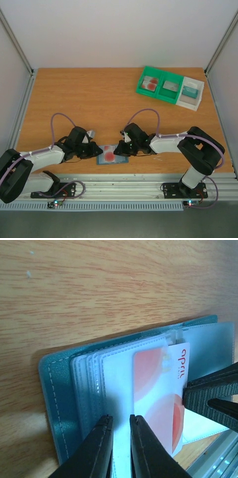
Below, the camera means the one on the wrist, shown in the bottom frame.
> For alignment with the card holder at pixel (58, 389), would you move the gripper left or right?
In this image, the card holder at pixel (58, 389) sits on the gripper's left.
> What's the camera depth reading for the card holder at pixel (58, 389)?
The depth of the card holder at pixel (58, 389) is 8.2 centimetres.
